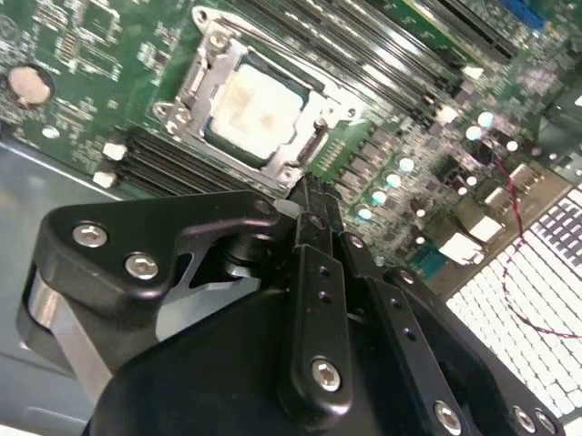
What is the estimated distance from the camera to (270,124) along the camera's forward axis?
0.203 meters

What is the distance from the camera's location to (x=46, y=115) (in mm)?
206

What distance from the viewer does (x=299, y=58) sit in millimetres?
191

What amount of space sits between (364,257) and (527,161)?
161 mm

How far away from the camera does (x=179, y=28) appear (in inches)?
7.24

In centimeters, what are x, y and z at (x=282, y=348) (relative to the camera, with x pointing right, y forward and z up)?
(-0.2, 6.9, -2.5)

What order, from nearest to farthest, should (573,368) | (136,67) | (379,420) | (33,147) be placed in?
(379,420), (573,368), (136,67), (33,147)

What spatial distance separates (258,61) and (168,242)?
141 mm

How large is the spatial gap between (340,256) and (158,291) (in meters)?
0.063

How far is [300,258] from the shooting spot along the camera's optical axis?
9.3 centimetres

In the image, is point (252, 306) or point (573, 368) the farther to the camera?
point (573, 368)

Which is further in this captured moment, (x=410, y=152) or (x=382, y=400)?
(x=410, y=152)

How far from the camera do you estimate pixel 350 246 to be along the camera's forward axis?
0.119 meters

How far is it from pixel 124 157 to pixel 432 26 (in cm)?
18.1

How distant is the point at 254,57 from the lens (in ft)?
0.614

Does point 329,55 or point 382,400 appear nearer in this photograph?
point 382,400

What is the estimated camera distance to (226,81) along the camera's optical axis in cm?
19.1

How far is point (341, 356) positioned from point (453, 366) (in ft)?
0.148

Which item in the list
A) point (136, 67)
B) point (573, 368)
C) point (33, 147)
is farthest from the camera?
point (33, 147)

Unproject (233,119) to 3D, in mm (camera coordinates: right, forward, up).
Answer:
(-32, 201, 55)

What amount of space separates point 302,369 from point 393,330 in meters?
0.029

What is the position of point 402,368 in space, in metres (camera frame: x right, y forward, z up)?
(0.022, 0.072, -0.030)

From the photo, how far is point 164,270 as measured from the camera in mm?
71
